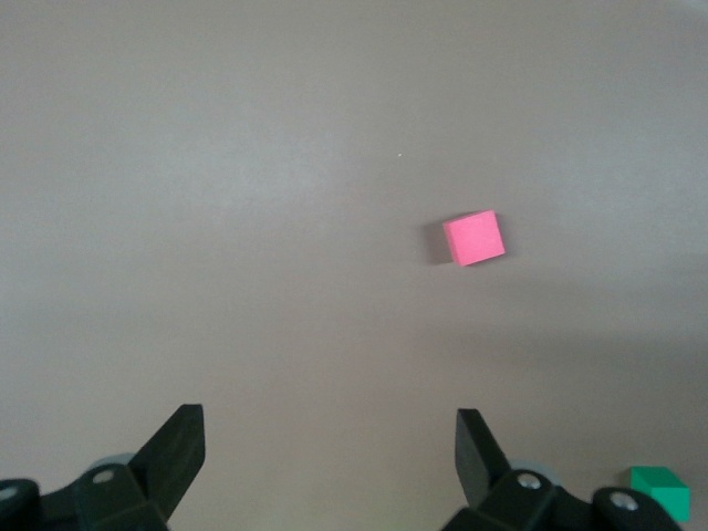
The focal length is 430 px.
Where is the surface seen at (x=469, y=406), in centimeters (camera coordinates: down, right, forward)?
(20.5, 16.8, 64.1)

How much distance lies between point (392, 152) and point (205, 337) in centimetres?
39.6

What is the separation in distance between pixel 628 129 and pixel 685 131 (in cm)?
7.3

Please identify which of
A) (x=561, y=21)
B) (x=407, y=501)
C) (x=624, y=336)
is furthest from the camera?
(x=407, y=501)

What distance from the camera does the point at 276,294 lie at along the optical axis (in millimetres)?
644

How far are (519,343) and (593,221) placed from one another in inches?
7.88

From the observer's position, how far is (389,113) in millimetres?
598

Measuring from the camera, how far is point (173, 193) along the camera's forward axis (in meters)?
0.64

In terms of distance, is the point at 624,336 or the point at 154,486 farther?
the point at 624,336

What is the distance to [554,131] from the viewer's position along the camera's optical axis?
58.5 cm

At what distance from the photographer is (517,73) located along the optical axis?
0.58 m

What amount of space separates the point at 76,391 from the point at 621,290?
84.9cm

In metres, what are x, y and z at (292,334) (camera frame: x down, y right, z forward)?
(0.097, -0.098, 0.649)

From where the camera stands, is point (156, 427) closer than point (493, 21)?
No

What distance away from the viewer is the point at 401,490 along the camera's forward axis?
0.67m

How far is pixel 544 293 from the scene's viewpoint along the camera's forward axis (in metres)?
0.61

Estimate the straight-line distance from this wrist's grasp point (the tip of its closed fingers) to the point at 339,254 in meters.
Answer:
0.47

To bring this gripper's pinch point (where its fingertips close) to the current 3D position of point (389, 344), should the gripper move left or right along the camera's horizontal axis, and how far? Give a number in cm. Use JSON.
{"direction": "right", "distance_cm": 5.9}

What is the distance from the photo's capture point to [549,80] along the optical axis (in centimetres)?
57.7

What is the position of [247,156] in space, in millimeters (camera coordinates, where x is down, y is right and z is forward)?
(-165, -160, 621)

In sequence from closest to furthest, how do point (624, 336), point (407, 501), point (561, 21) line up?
point (561, 21) → point (624, 336) → point (407, 501)

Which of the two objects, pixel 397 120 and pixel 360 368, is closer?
pixel 397 120

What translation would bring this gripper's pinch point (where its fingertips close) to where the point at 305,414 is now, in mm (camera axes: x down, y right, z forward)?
(161, -70, 499)

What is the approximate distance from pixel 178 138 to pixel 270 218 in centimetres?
17.8

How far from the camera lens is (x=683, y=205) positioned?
1.915ft

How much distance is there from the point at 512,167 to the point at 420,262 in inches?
7.22

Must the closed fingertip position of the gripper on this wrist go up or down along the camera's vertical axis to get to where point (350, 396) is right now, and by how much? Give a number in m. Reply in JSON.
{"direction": "down", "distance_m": 0.131}
